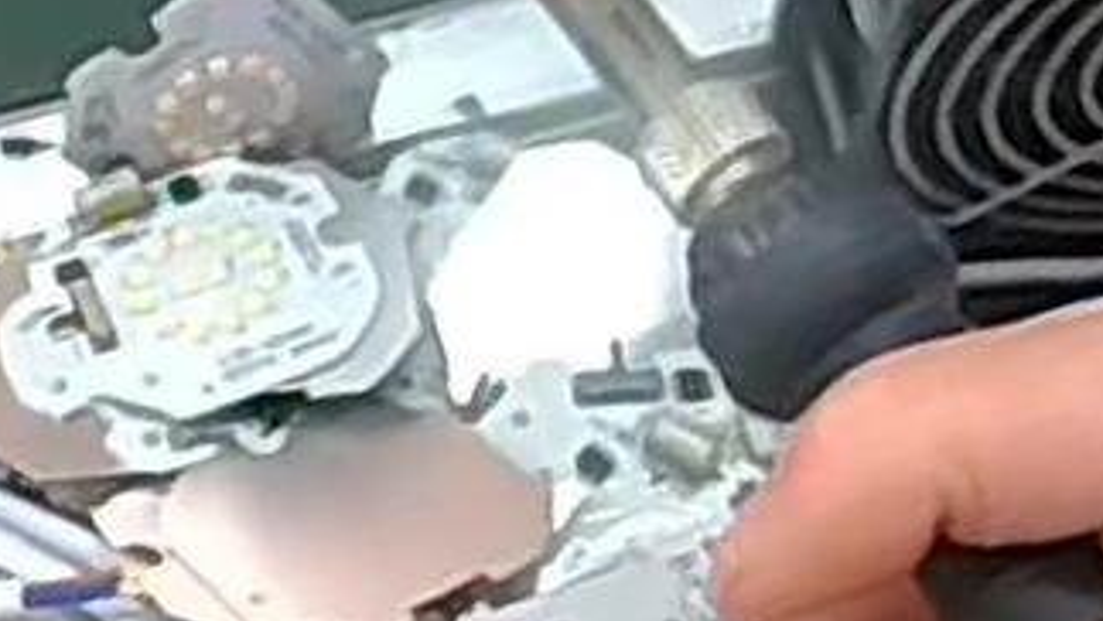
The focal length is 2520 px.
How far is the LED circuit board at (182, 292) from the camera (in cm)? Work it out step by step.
Edge pixels: (0, 329), (409, 262)
Physical size: about 6.3 cm
Apparent size = sqrt((409 - 0)^2 + (329 - 262)^2) = 414 px
Distance = focal length * physical size / apparent size = 2520 * 6.3 / 414 = 38.3 cm
